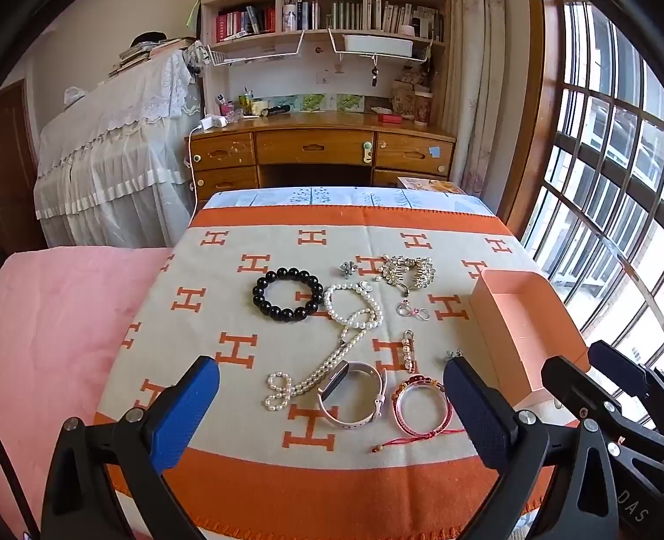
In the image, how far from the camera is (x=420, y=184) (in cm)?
89.9

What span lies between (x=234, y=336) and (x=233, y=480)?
0.527 ft

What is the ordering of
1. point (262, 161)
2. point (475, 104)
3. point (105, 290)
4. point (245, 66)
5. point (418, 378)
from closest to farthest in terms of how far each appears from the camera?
point (418, 378) → point (105, 290) → point (475, 104) → point (262, 161) → point (245, 66)

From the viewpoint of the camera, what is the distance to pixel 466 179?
1.022 metres

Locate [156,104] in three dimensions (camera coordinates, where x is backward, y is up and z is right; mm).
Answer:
(-888, 809, -831)

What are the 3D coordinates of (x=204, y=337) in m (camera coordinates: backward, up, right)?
(-0.281, -0.078, -0.149)

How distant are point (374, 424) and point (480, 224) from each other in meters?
0.454

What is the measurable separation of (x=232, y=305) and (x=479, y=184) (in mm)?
1103

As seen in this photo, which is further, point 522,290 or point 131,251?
point 131,251

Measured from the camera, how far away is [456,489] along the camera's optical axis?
0.153 metres

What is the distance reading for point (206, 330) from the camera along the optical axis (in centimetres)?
28.9

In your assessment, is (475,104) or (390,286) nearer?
(390,286)

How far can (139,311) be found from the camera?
1.001ft

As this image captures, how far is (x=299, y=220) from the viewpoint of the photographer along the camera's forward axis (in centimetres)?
47.6

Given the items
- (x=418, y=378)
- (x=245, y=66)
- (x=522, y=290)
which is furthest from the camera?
(x=245, y=66)

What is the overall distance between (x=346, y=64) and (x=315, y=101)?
11.47 inches

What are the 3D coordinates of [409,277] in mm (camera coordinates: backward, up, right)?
(-362, -10, 109)

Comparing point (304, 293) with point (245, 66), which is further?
point (245, 66)

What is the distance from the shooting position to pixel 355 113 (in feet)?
4.151

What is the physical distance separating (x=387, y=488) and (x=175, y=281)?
37.8 cm

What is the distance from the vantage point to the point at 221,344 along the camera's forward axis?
10.82 inches

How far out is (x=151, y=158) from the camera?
0.931 metres

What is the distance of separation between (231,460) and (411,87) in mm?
1587
